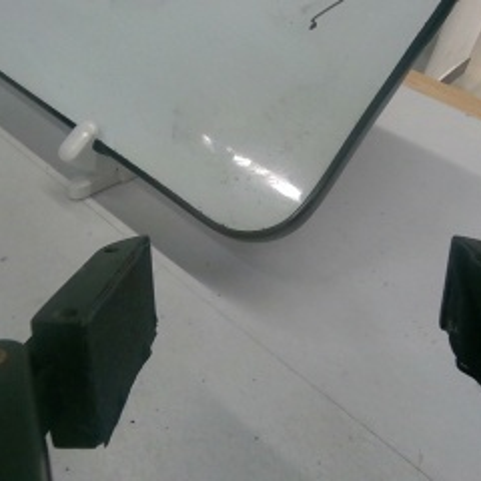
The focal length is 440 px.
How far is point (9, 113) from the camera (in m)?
0.272
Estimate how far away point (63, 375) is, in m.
0.069
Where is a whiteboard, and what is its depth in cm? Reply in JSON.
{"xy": [233, 91], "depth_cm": 19.5}
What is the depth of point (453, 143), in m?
0.328
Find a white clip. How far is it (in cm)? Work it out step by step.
Pixel: (99, 175)
Endpoints: (66, 139), (103, 188)
Apparent span = √((103 - 66)² + (188 - 139)²) = 61 px
Actual span ≈ 3.2 cm
Depth = focal length · actual span / apparent span = 440 · 3.2 / 61 = 23.1 cm
